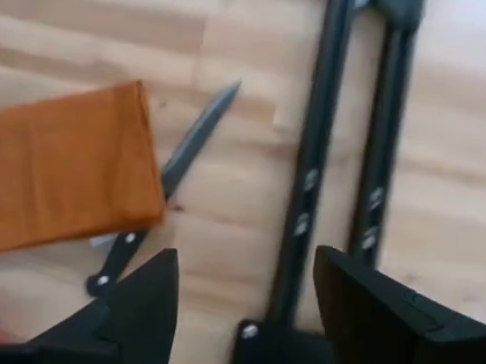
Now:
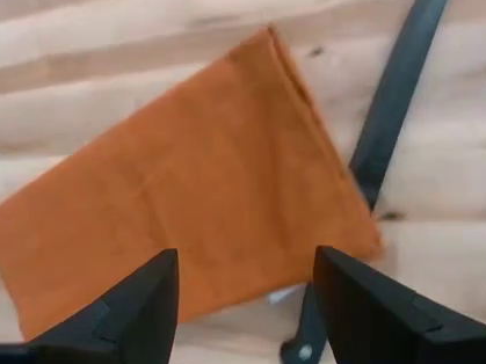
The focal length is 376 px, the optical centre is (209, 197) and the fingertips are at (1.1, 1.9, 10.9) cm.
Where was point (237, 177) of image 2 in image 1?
[93, 159]
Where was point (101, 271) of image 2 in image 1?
out of view
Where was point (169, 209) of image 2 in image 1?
[42, 167]
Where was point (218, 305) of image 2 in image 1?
[56, 238]
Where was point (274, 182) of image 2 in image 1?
[114, 168]
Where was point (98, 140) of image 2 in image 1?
[4, 110]
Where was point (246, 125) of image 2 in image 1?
[108, 131]
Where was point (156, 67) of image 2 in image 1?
[61, 78]
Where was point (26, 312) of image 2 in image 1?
out of view
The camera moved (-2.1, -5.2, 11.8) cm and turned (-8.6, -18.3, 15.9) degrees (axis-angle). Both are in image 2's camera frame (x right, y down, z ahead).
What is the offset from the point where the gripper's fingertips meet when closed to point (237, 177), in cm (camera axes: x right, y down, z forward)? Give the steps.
Same point in image 1: (93, 159)
Lens distortion: small
Corrected for the turn = (93, 159) rotated by (8.6, 18.3, -15.9) degrees = (201, 121)
Shift in y = 121 - 177 = -56 px
Pixels from centre = 121 - 197 = -76 px
Depth = (focal length * move down - pixels from centre * move ahead) / shift = (376 * (-5.2) - (-76) * 11.8) / (-56) = (-1955.2 - (-896.8)) / (-56) = -1058.4 / (-56) = 18.9 cm
Right of the camera = (x - centre x) * depth / focal length = (237 - 209) * 18.9 / 376 = 1.4 cm
Down from the camera = (y - centre y) * depth / focal length = (177 - 197) * 18.9 / 376 = -1.0 cm
From the fingertips = (right, down, depth) - fingertips = (1.4, -1.0, 18.9) - (1.1, 1.9, 10.9) = (0.3, -2.9, 8.0) cm
Between the fingers? no
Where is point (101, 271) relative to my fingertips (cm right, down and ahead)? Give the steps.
Same point in image 1: out of view, so can't triangulate
Estimated depth: about 22.8 cm
Right of the camera = (x - centre x) * depth / focal length = (101 - 209) * 22.8 / 376 = -6.5 cm
Down from the camera = (y - centre y) * depth / focal length = (271 - 197) * 22.8 / 376 = 4.5 cm
From the fingertips = (right, down, depth) - fingertips = (-6.5, 4.5, 22.8) - (1.1, 1.9, 10.9) = (-7.6, 2.6, 11.9) cm
Between the fingers? no
